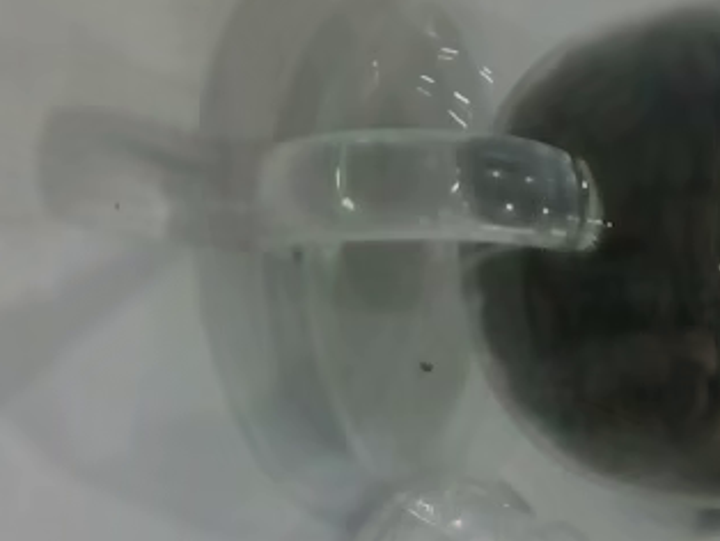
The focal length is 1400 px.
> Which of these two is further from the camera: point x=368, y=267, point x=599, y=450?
point x=368, y=267
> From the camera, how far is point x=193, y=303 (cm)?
21.4 cm
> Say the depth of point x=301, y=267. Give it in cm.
23.7 cm
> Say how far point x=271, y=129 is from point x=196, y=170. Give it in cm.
2.1 cm
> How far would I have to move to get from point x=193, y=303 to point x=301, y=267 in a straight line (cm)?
2.8 cm
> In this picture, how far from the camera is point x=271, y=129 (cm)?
23.2 cm
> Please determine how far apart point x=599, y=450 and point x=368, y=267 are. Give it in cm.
6.3 cm
